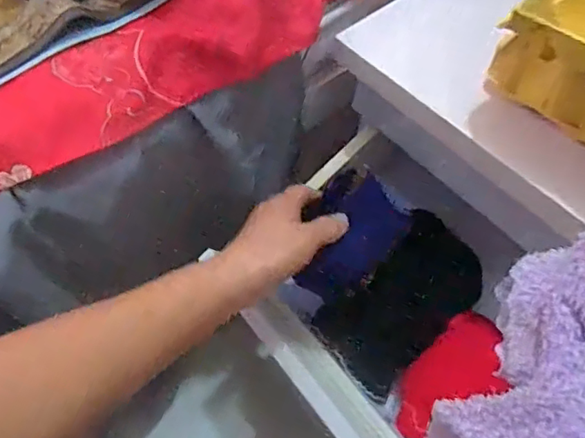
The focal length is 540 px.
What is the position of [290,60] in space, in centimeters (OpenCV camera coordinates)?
(-0.3, -13.9, 46.6)

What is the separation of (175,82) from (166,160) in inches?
2.48

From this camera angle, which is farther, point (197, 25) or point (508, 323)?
point (197, 25)

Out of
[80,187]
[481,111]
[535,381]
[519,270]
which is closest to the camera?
[535,381]

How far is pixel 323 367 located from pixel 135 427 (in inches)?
14.65

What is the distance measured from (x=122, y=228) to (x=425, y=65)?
27.6 centimetres

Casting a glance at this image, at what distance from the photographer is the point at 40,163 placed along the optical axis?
0.365m

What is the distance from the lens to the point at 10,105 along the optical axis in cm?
36.6

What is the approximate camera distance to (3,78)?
1.232ft

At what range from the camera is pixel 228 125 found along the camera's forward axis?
45.1 cm

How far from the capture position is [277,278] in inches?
15.77

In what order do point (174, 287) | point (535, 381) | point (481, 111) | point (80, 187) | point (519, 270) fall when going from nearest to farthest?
point (535, 381), point (519, 270), point (174, 287), point (80, 187), point (481, 111)

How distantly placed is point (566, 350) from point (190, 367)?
0.616 m

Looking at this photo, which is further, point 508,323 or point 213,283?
point 213,283

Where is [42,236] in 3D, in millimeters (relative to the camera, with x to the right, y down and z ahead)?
(-186, 14, 385)

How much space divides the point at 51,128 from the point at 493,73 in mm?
327

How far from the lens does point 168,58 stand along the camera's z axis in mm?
397

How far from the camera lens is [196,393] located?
75.9 cm

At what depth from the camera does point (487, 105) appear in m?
0.423

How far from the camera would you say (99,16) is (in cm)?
40.5

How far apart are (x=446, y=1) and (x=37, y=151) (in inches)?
14.28

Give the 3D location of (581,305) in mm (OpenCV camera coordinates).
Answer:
(108, 32, 226)

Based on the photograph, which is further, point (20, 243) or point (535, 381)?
point (20, 243)
